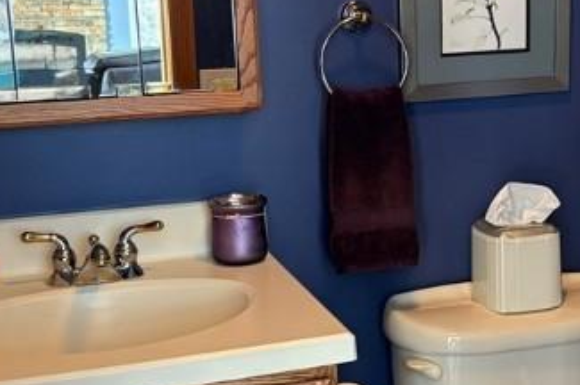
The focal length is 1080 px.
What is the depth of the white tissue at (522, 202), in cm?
208.2
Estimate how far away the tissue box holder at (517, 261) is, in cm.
200.6
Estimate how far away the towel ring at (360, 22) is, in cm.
197.3
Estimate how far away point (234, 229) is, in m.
1.885
